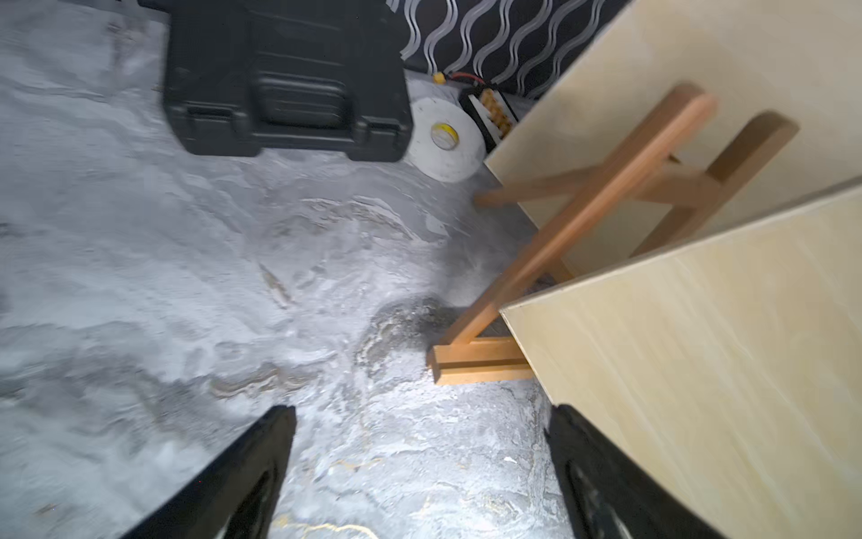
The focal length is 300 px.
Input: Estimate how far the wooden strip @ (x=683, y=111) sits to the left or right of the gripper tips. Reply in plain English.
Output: From here, 12.0 cm to the right.
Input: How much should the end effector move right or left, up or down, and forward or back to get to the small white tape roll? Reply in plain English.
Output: The fingertips need to go 3.1 cm to the right, 2.7 cm up and 36.8 cm forward.
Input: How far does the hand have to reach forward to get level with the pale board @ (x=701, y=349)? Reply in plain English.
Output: Something like 4.9 cm.
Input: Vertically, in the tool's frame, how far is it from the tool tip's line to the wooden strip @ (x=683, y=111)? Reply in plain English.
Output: 8.0 cm up in the wrist view.
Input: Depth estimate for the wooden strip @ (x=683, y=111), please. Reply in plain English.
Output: 14.0 cm.
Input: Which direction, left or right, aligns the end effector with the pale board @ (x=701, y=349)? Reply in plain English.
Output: I'd say right.
